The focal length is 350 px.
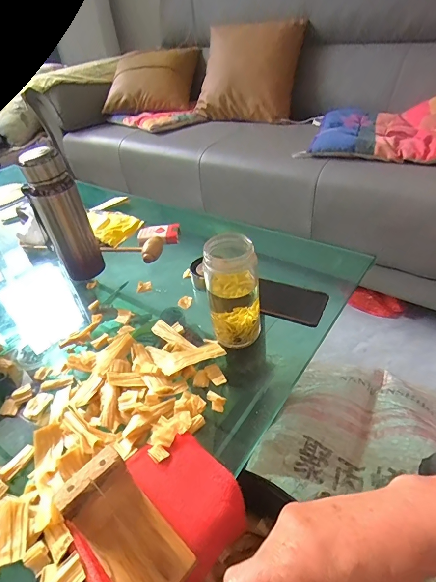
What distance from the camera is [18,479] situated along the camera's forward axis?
0.407 meters

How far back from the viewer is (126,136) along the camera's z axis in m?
1.277

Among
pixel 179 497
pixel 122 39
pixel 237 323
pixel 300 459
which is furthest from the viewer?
pixel 122 39

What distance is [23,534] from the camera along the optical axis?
1.106 feet

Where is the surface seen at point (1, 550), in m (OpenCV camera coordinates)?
(-0.203, 0.243, 0.328)

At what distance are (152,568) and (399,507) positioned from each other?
212mm

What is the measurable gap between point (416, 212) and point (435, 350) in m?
0.433

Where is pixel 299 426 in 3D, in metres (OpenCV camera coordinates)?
(0.161, 0.266, 0.685)

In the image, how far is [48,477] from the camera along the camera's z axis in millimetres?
371

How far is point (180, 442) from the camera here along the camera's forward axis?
1.292 ft

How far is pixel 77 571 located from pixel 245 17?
1513mm

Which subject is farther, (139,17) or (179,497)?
(139,17)

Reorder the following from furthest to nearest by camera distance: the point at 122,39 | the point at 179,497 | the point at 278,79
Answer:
the point at 122,39, the point at 278,79, the point at 179,497

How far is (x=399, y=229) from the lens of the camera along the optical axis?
36.94 inches

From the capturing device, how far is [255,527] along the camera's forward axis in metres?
0.421

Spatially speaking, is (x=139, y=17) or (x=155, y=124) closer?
(x=155, y=124)

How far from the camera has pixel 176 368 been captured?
46.4 cm

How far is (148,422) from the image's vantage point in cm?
40.8

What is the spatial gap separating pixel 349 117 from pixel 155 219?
2.286ft

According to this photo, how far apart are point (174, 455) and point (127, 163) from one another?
1159 millimetres

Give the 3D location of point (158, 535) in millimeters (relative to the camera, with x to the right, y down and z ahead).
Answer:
(-53, 221, 315)

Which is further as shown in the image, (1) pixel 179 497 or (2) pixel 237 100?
(2) pixel 237 100

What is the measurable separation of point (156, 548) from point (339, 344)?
0.865 m
